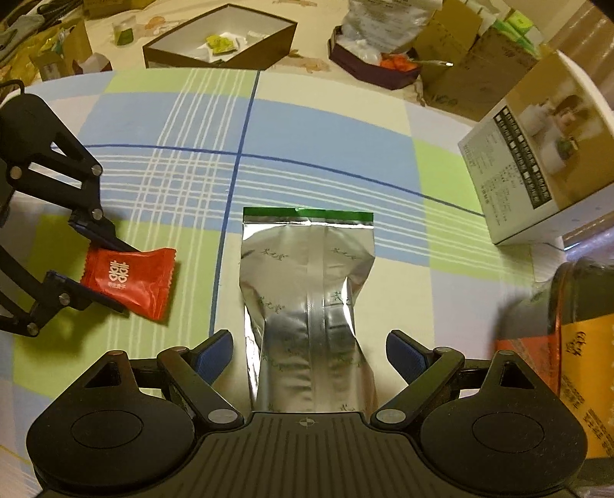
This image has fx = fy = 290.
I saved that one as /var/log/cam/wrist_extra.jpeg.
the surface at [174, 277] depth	175 millimetres
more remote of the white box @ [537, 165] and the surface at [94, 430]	the white box @ [537, 165]
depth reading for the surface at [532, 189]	196 millimetres
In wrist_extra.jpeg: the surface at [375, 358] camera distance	193 millimetres
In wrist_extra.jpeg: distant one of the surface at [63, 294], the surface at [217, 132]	the surface at [217, 132]
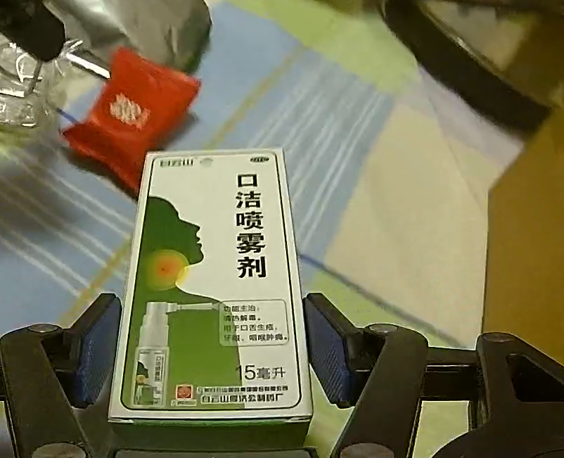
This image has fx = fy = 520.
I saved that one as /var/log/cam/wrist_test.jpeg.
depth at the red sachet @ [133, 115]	228 millimetres
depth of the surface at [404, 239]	276 millimetres
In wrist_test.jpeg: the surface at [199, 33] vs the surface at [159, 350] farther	the surface at [199, 33]
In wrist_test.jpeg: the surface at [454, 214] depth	305 millimetres
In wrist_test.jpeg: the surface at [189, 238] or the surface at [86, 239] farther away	the surface at [86, 239]
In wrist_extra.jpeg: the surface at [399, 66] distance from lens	687 millimetres
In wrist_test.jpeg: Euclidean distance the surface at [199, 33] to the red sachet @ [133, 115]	92 millimetres
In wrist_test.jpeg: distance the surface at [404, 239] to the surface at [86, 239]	161 millimetres
